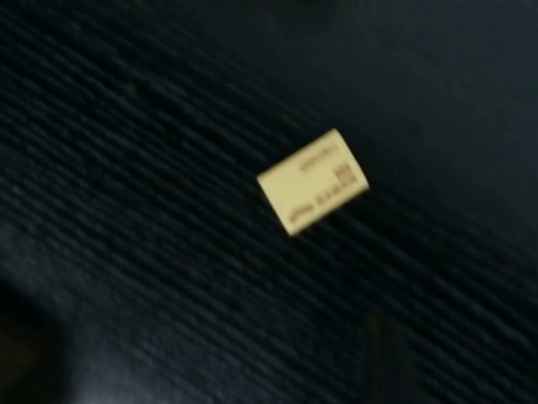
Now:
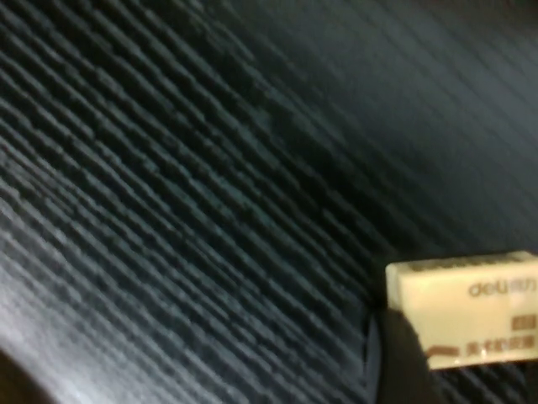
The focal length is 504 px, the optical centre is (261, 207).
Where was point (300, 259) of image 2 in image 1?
[174, 177]
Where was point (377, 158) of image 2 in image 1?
[210, 104]
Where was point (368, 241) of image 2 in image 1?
[216, 158]
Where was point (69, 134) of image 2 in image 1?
[10, 122]
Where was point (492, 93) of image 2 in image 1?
[274, 51]
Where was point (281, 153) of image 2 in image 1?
[147, 111]
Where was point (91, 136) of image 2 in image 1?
[24, 121]
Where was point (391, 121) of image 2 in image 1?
[214, 79]
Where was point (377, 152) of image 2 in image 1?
[209, 100]
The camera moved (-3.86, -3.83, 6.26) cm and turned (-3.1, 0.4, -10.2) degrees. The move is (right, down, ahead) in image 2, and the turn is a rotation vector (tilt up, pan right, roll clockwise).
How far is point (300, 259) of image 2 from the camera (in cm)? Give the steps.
Match in image 1: (174, 177)
Lens distortion: small
With the camera's turn undone = (174, 177) rotated by (3.1, -0.4, 10.2) degrees = (179, 134)
Disparity in y = 134 - 259 = -125 px
Pixels from centre = 134 - 207 = -73 px
Depth = (focal length · move down - pixels from centre · move ahead) / disparity = (504 · (-3.83) - (-73) · 6.26) / (-125) = (-1930.32 - (-456.98)) / (-125) = -1473.34 / (-125) = 11.8 cm
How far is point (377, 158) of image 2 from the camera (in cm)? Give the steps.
Match in image 1: (210, 104)
Lens distortion: small
With the camera's turn undone = (210, 104) rotated by (3.1, -0.4, 10.2) degrees = (228, 67)
Disparity in x = 228 - 377 = -149 px
Pixels from centre = 228 - 261 = -33 px
Depth = (focal length · move right - pixels from centre · move ahead) / disparity = (504 · (-3.86) - (-33) · 6.26) / (-149) = (-1945.44 - (-206.58)) / (-149) = -1738.86 / (-149) = 11.7 cm
